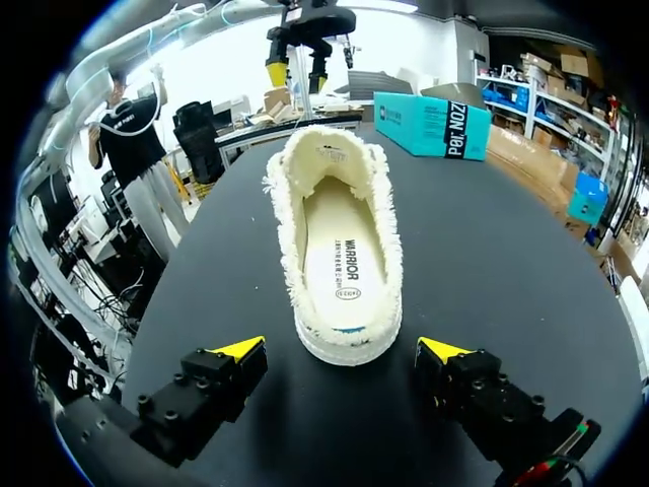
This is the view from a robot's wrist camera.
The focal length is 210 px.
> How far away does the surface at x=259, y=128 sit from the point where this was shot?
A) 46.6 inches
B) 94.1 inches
A
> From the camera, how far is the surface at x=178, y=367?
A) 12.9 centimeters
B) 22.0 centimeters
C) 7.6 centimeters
A
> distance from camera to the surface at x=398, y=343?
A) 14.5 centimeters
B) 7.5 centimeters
A
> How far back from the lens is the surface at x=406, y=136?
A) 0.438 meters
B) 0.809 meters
A
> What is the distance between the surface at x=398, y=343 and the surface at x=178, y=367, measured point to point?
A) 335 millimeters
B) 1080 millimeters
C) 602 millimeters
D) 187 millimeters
D
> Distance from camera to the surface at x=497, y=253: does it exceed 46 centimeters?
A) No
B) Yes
A
